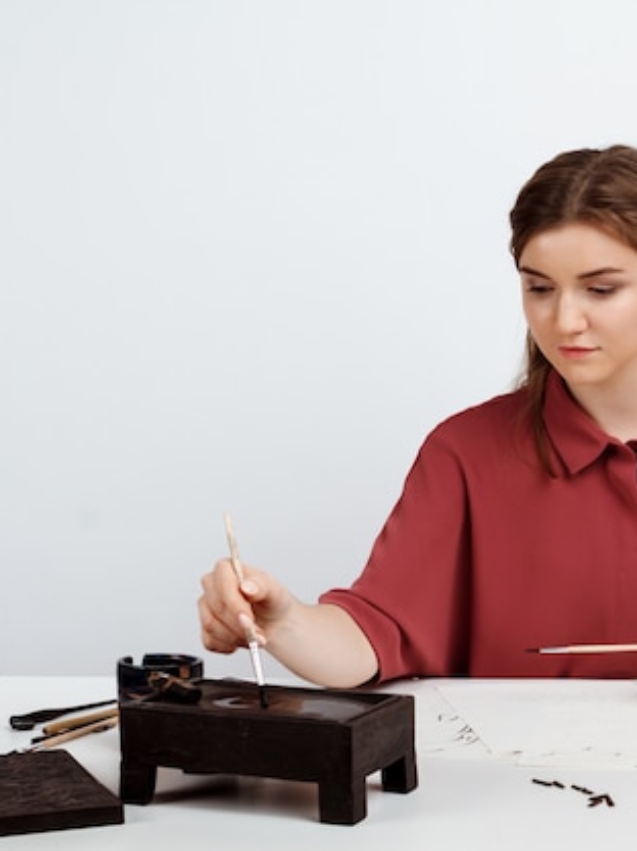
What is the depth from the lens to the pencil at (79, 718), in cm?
242.7
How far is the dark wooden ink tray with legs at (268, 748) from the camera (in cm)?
218.4
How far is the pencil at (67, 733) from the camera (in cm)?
239.9
